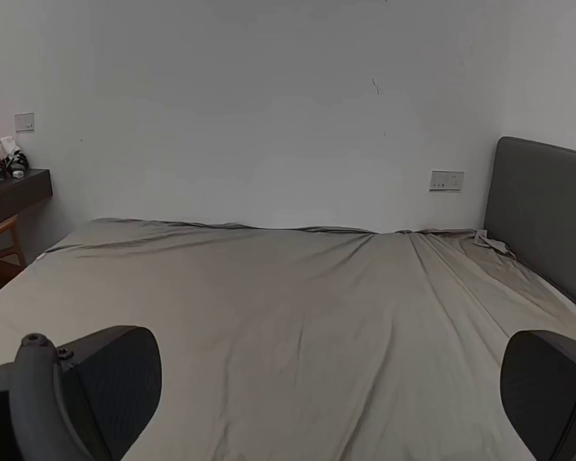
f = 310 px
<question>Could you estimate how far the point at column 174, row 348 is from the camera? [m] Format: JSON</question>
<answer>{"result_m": 0.70}</answer>
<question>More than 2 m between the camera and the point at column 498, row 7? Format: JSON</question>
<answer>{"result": false}</answer>
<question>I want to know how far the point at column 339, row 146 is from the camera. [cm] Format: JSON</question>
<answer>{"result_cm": 126}</answer>
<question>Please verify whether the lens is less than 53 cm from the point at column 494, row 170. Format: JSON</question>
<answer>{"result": false}</answer>
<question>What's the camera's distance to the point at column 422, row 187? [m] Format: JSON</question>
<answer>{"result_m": 1.33}</answer>
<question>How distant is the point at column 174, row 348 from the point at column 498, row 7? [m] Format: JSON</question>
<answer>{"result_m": 1.87}</answer>
